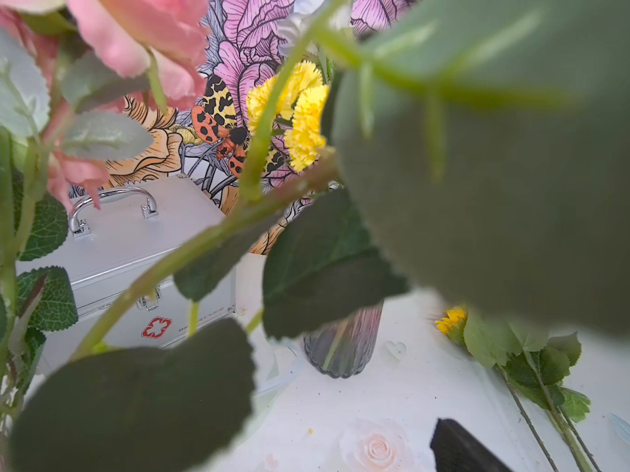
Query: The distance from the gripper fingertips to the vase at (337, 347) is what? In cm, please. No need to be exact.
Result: Roughly 33 cm.
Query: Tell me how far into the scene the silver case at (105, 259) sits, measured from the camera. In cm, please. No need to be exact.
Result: Roughly 34 cm.
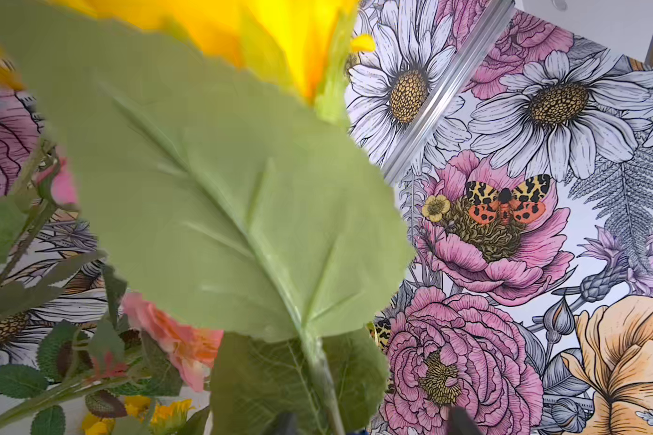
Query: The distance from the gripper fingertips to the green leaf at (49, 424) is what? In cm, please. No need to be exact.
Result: Roughly 26 cm.
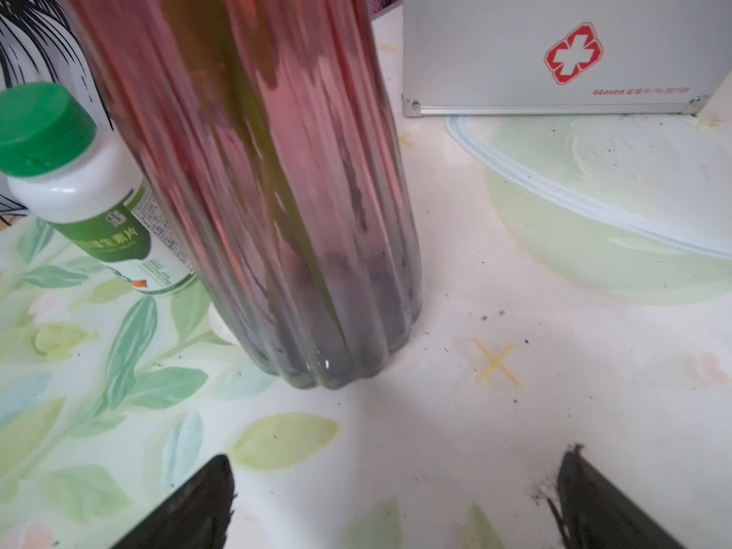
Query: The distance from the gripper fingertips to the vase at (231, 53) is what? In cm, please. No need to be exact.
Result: Roughly 11 cm.
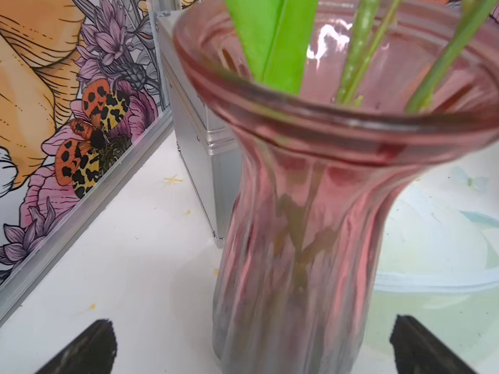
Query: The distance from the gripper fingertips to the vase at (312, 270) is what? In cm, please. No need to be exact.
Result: Roughly 3 cm.
